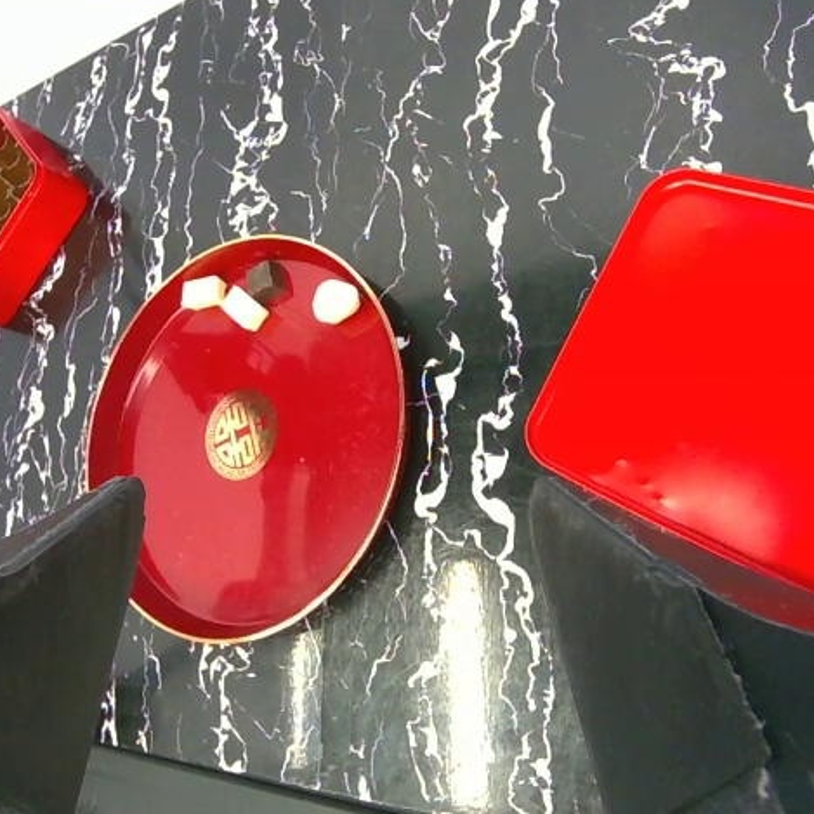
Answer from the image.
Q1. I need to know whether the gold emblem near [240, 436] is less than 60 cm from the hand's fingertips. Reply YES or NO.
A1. YES

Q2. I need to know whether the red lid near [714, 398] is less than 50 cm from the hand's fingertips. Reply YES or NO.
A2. YES

